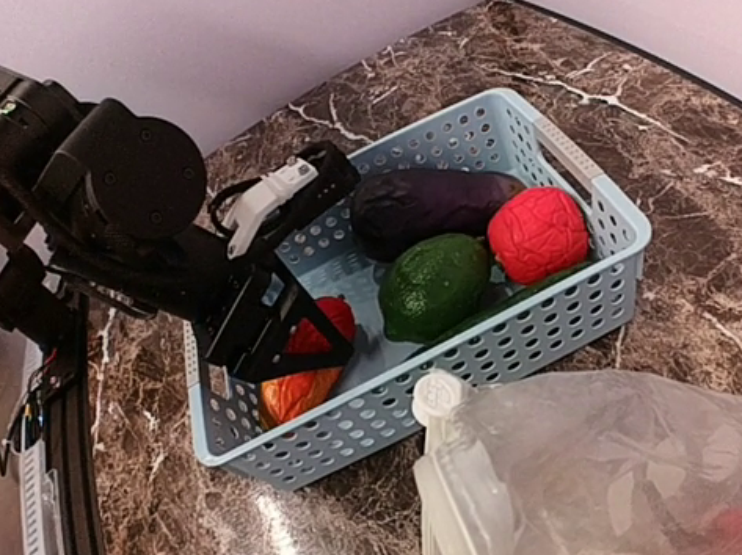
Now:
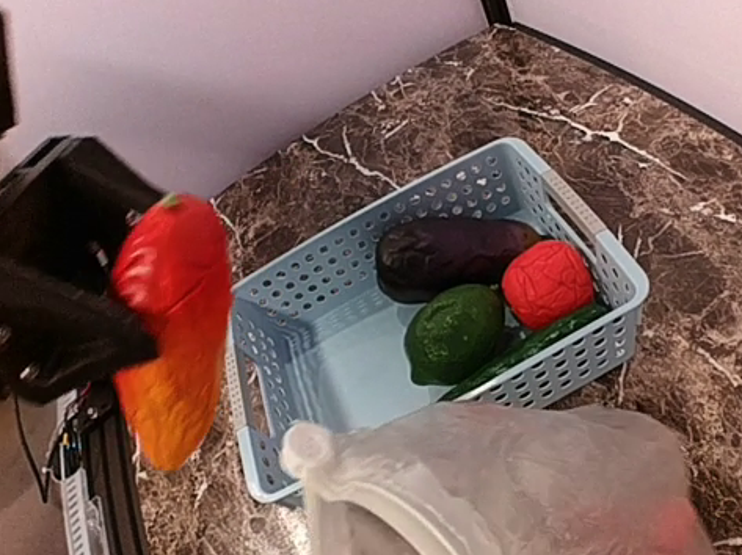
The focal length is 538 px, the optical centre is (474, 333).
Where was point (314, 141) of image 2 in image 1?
[300, 109]
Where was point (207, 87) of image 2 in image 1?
[193, 51]
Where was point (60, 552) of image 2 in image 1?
[14, 528]
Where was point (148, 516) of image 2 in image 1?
[102, 490]
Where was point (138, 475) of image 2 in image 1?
[96, 447]
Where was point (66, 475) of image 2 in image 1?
[26, 447]
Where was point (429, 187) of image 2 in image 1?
[411, 138]
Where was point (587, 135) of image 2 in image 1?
[584, 99]
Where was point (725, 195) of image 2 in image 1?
[731, 158]
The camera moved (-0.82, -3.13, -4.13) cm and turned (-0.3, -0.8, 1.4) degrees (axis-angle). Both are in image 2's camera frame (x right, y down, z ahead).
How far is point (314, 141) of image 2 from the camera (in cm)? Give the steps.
Same point in image 1: (300, 109)
Lens distortion: too large to triangulate
Depth by eye ~ 68.9 cm
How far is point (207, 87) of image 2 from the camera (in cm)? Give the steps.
Same point in image 1: (193, 51)
Lens distortion: too large to triangulate
Depth by eye ~ 62.7 cm
